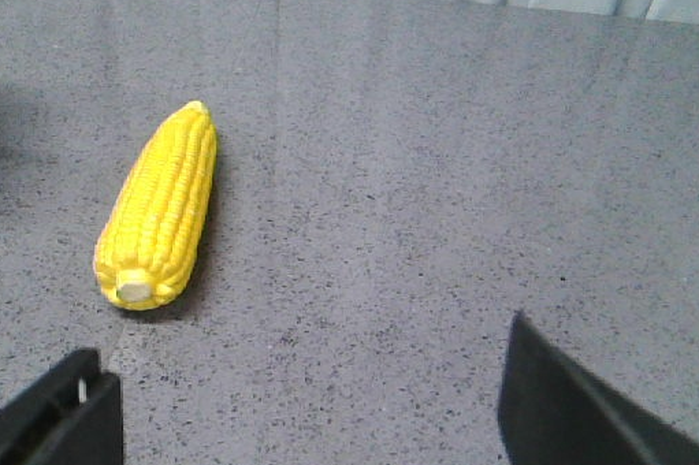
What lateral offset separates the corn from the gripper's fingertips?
7.6 centimeters to the left
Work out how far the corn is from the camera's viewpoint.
32.8 centimeters
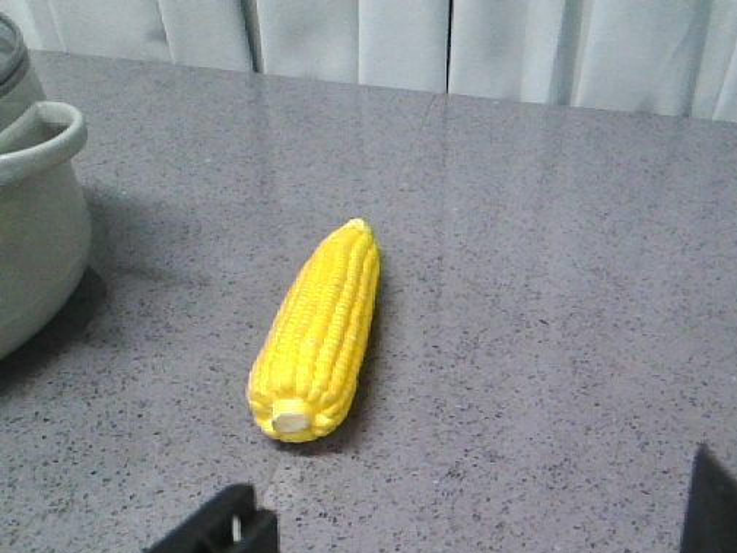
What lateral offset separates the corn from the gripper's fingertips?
7.6 centimeters to the left
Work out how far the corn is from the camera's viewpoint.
32.8 centimeters
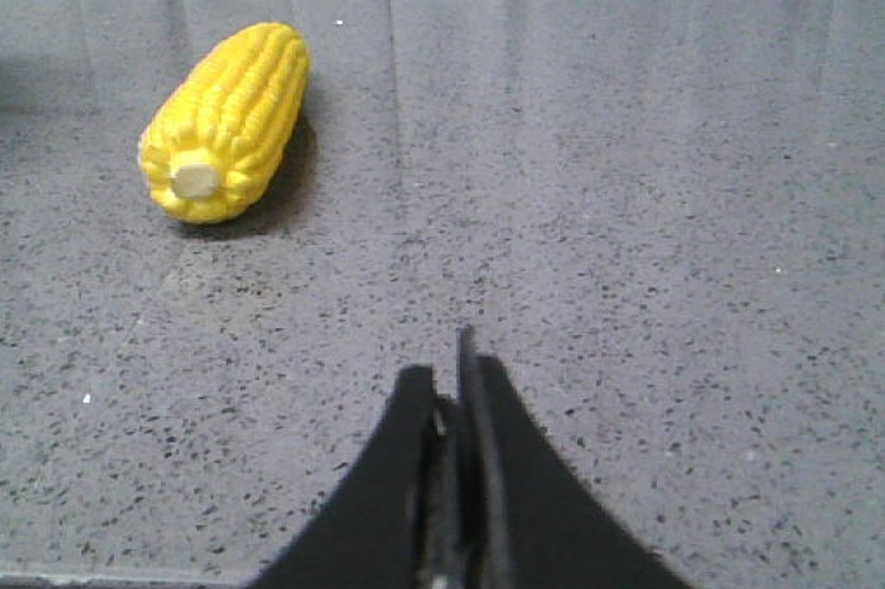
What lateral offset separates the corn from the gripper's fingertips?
8.4 centimeters to the left
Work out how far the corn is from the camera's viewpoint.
30.2 centimeters
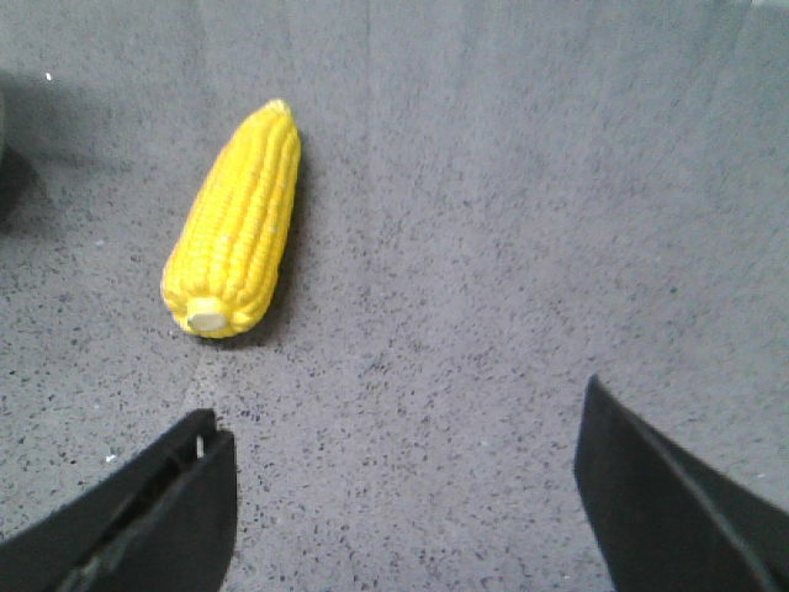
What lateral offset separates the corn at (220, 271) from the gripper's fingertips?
7.9 centimeters to the left
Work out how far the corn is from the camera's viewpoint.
26.6 centimeters
